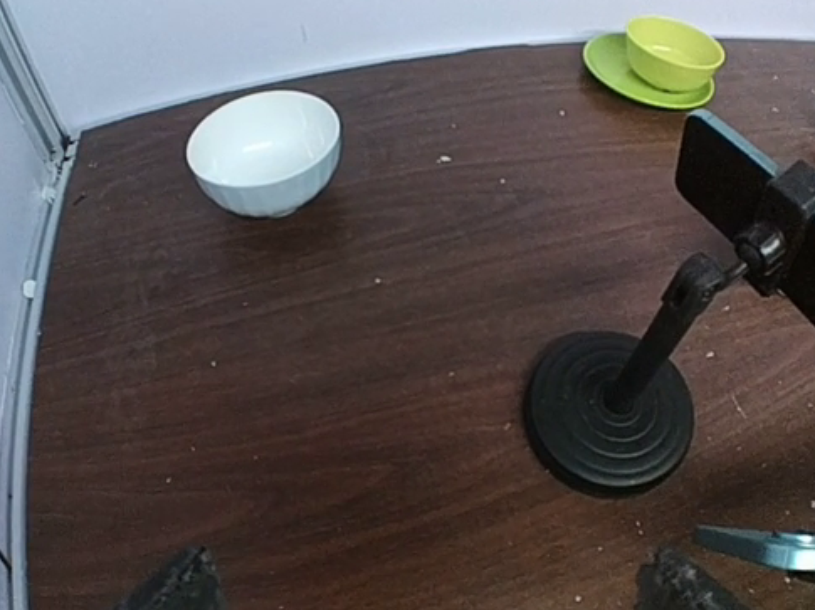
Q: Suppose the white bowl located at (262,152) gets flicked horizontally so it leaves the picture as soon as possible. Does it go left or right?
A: left
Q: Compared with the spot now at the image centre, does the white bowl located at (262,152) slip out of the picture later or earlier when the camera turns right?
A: earlier
